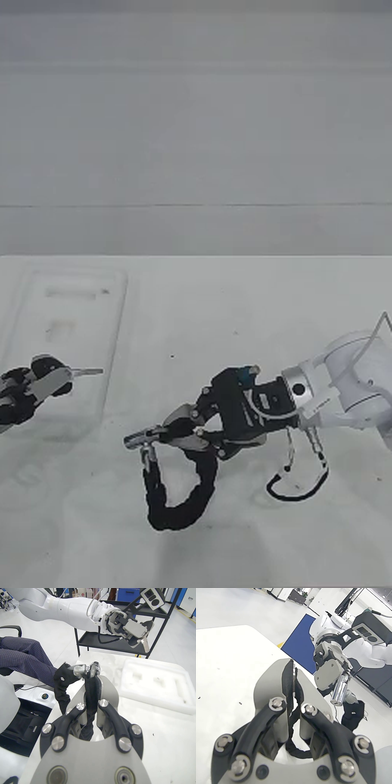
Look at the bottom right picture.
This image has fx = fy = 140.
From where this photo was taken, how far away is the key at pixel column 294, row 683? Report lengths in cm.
11.6 cm from the camera.

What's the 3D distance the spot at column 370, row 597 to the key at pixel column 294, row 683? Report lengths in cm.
roughly 737.3 cm

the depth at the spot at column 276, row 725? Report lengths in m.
Approximately 0.089 m.

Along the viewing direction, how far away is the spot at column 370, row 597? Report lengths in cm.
It's 559.0 cm away.

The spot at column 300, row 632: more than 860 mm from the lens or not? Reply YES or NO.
YES

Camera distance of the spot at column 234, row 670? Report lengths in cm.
47.5 cm.

